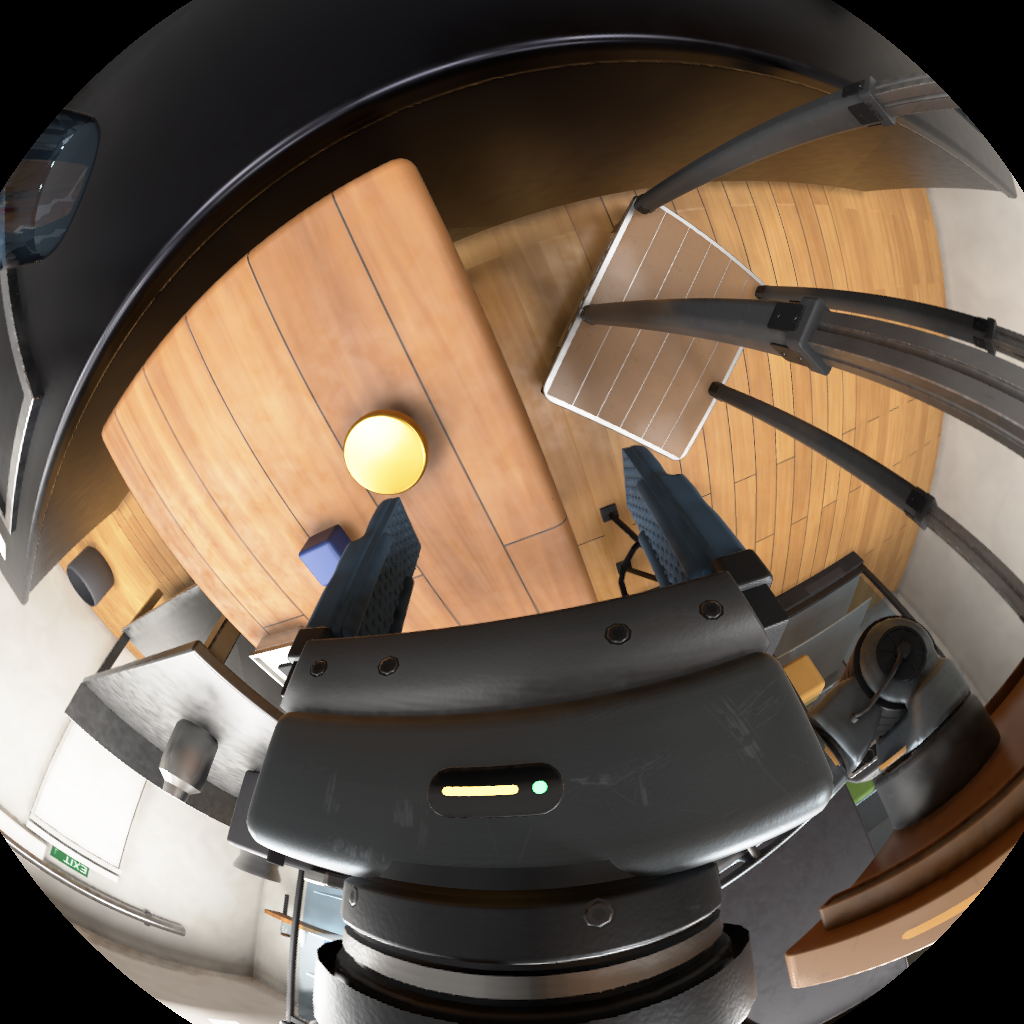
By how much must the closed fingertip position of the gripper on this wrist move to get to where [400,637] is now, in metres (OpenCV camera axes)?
(-0.024, 0.031, -0.084)

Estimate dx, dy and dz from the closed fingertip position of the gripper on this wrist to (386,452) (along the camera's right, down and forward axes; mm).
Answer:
(-128, -55, 197)

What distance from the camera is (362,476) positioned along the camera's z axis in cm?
36.2

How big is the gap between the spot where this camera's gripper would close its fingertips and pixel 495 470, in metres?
0.265

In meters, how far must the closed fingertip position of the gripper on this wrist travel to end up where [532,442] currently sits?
0.263

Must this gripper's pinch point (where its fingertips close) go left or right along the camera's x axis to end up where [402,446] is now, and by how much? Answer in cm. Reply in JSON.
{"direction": "left", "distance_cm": 11.1}

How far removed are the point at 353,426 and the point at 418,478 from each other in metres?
0.087

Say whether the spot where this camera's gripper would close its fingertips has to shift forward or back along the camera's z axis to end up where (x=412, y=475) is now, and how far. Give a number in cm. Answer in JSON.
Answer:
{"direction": "forward", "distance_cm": 21.2}

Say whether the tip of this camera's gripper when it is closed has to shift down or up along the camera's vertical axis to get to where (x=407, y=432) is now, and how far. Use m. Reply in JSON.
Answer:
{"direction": "up", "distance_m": 0.073}

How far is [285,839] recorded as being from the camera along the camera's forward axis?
0.033 meters

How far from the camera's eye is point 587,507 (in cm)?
143.7

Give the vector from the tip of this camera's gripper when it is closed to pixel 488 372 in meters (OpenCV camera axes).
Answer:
(-0.025, -0.139, 0.204)

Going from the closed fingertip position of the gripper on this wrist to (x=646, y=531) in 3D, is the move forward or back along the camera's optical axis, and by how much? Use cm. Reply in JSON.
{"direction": "back", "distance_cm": 2.8}

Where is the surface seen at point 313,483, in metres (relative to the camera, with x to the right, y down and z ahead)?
(-0.247, -0.035, 0.406)

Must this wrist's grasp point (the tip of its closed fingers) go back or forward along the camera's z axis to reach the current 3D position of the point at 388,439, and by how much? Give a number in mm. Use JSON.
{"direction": "forward", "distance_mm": 191}

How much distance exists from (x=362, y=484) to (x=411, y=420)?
8.8 centimetres

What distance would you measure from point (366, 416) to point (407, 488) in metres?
0.087

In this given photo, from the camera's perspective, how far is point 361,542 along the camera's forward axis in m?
0.124

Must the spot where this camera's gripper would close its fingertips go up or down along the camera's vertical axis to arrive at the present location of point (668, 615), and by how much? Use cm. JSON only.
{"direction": "down", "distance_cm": 2.3}

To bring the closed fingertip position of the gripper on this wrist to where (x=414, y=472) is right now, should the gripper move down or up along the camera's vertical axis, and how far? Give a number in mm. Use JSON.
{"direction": "up", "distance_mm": 36}
